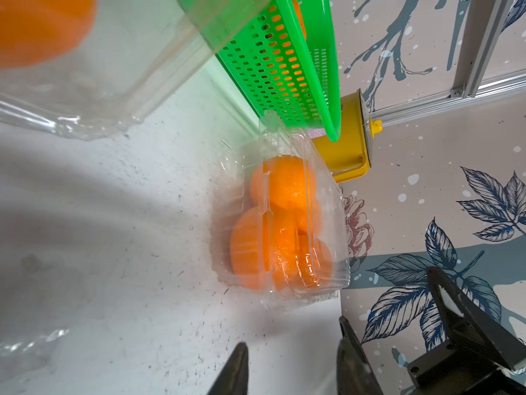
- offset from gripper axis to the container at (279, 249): Left: 1.0 cm; down: 3.2 cm.
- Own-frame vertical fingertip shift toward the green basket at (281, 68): Up.
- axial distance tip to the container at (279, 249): 11.0 cm.
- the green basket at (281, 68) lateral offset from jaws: Left: 0.9 cm.
